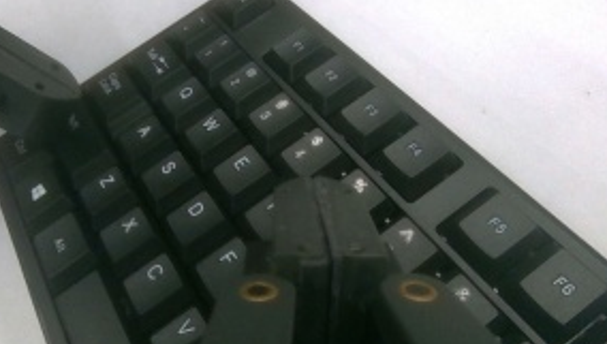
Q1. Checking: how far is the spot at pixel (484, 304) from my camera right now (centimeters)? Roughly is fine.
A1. About 11 cm from the camera.

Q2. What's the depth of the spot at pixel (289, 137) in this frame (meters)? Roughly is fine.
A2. Approximately 0.14 m.

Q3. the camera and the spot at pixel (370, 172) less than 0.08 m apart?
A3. no

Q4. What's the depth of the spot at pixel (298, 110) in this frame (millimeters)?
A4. Roughly 145 mm.

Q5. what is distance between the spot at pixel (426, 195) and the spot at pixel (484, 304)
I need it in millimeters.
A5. Roughly 32 mm in a straight line.

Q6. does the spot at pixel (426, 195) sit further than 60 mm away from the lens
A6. yes

